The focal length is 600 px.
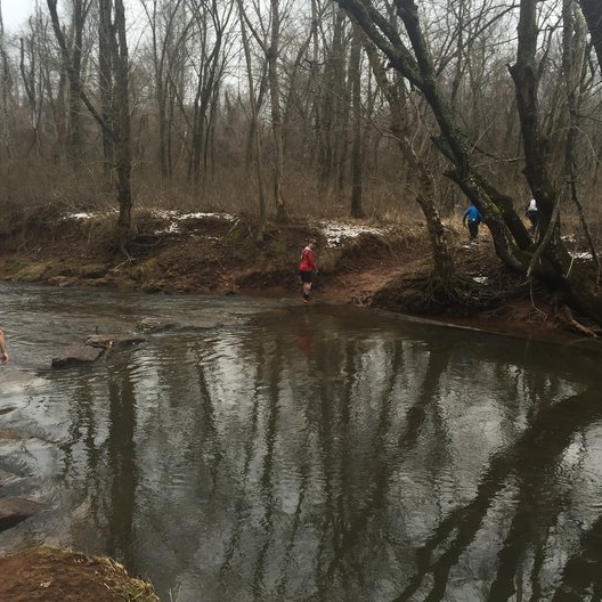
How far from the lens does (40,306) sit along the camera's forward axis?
1795cm

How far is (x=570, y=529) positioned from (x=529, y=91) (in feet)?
28.2

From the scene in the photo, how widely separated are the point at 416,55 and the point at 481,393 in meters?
6.31

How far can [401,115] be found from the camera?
1650 centimetres

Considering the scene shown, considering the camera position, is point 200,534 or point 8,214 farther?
point 8,214

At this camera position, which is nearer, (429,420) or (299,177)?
(429,420)

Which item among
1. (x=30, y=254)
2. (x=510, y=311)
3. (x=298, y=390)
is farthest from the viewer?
(x=30, y=254)

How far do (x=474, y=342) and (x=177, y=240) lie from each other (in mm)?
13564

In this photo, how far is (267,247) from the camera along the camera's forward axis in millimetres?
22639

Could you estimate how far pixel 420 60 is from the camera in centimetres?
1123

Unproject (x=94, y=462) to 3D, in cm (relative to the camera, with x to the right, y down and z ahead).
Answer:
(-253, 197, 723)

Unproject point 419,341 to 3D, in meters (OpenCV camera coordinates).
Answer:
(2.85, 0.98, 14.49)

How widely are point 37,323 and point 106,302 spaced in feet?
12.0

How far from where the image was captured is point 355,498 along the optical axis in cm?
654

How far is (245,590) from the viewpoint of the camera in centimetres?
496

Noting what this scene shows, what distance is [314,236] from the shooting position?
22.7 meters

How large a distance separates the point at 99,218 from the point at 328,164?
11.7 meters

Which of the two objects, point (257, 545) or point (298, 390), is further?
point (298, 390)

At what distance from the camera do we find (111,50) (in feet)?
72.2

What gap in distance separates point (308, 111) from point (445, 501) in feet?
110

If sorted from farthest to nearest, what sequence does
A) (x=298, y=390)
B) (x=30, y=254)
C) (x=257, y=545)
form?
(x=30, y=254) > (x=298, y=390) > (x=257, y=545)

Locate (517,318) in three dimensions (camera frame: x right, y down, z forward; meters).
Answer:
(5.83, 0.48, 16.26)

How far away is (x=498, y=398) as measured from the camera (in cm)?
1021
